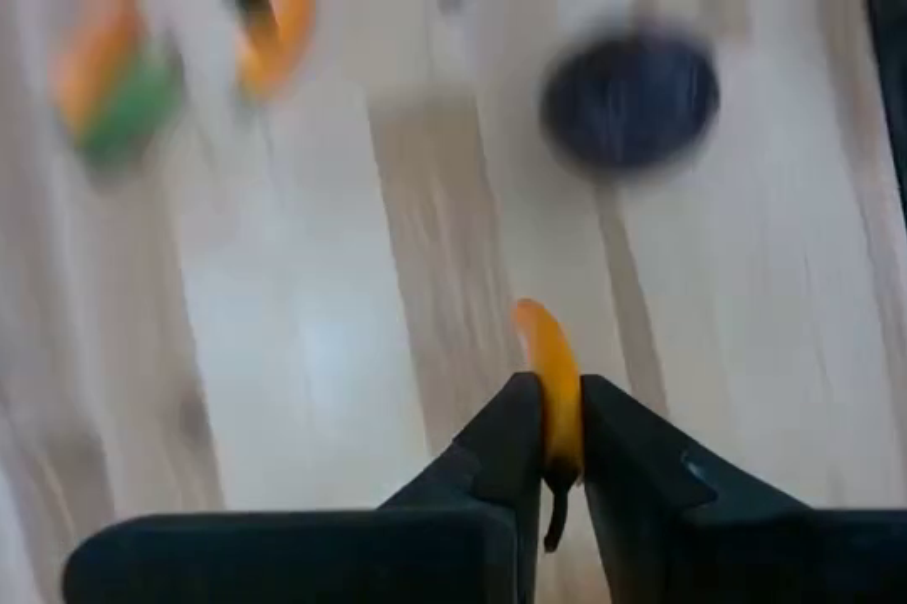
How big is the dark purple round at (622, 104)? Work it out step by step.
Actual span ≈ 6.0 cm
Edge pixels: (554, 142), (707, 58)
Span in pixels = √((707 - 554)² + (142 - 58)²) = 175 px
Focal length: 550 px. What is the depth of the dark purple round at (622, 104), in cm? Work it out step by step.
Depth = focal length × actual span / span in pixels = 550 × 6.0 / 175 = 18.9 cm
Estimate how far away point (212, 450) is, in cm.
22.4
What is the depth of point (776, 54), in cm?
24.6
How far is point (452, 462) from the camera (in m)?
0.07
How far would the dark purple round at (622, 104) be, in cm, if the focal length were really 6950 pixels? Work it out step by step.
Depth = focal length × actual span / span in pixels = 6950 × 6.0 / 175 = 238.3 cm
